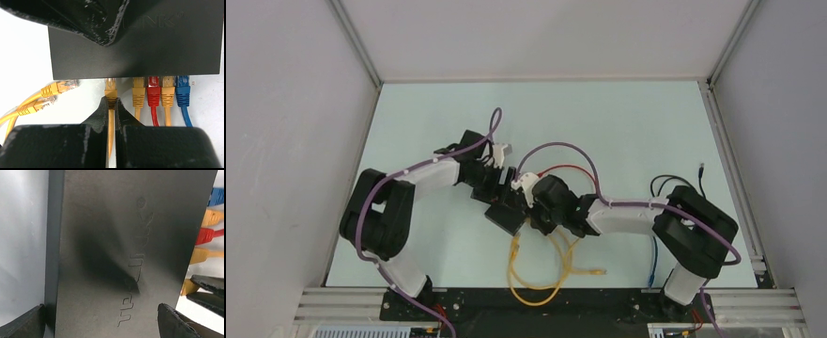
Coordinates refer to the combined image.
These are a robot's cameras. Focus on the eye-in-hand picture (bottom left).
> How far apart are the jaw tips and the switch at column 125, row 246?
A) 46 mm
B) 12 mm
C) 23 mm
A
